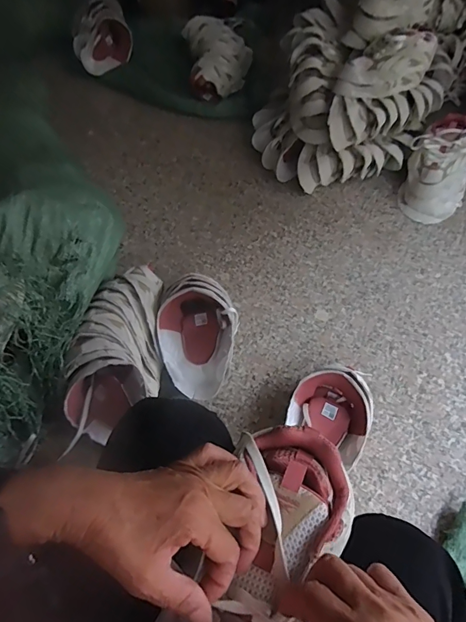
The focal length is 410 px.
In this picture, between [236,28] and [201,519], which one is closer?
[201,519]

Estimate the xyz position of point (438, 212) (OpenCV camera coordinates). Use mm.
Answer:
(562, -269, 1128)

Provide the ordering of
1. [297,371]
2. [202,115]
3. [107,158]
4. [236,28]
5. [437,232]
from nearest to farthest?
[297,371] → [437,232] → [107,158] → [202,115] → [236,28]

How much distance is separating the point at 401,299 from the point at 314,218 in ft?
1.07

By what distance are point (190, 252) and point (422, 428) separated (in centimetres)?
67.4

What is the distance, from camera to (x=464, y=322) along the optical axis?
3.151ft

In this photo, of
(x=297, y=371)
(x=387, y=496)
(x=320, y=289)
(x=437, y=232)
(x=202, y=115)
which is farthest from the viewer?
(x=202, y=115)

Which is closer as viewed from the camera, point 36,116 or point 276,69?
point 36,116

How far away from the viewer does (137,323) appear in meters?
0.81

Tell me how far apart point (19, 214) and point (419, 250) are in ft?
3.06

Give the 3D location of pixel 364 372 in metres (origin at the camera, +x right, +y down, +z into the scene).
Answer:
(0.284, 0.132, 0.890)

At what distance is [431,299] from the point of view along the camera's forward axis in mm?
993

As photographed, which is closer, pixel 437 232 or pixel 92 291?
pixel 92 291

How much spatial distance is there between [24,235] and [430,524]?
88.0 cm

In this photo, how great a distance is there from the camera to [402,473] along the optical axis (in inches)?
30.55

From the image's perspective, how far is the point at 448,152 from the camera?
109.2cm

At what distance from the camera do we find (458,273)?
104.1cm

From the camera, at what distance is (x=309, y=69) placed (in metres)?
1.10

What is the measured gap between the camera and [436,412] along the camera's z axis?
33.11 inches

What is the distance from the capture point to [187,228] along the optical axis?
1121mm

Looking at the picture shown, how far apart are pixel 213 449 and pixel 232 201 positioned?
943 millimetres

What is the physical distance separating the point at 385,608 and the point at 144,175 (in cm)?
121.0

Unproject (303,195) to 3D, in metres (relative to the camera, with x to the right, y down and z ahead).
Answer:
(0.203, -0.331, 1.184)
